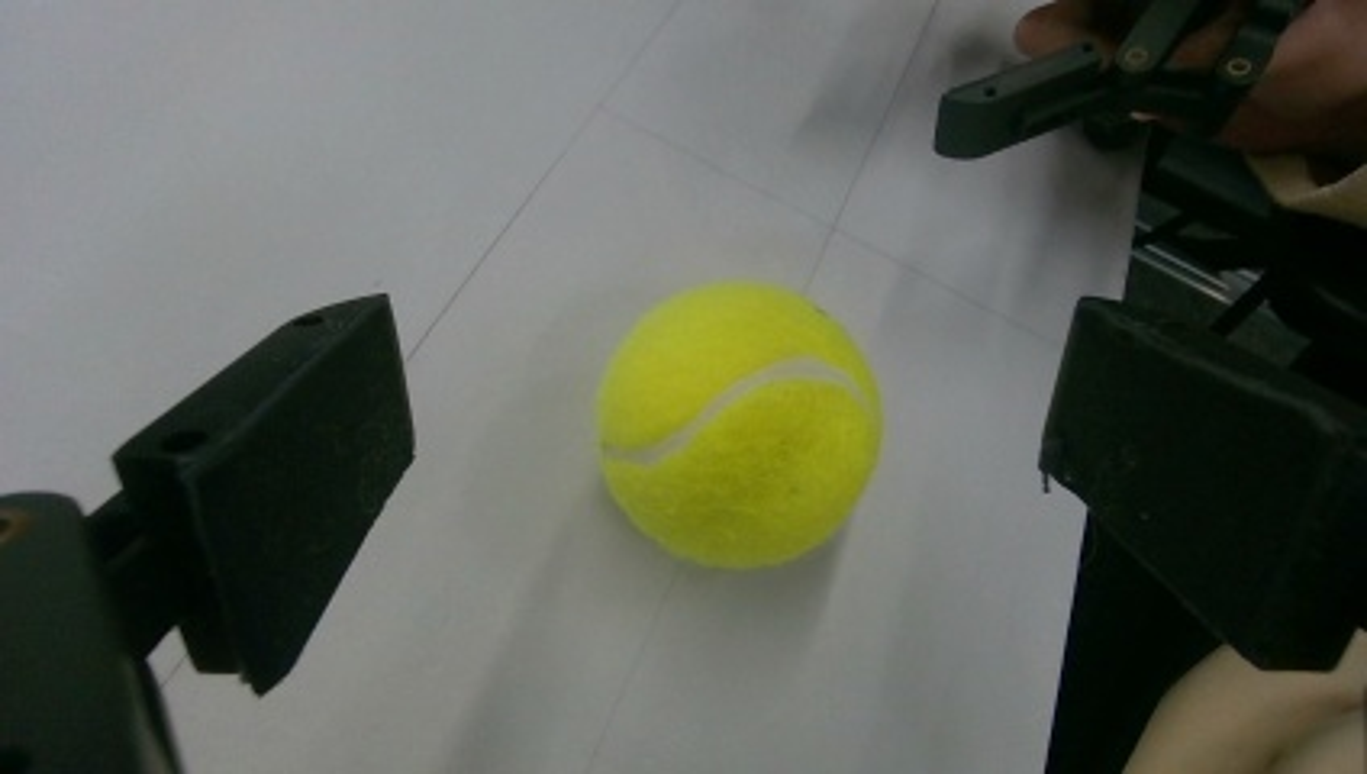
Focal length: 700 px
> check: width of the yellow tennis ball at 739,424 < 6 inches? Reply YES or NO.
YES
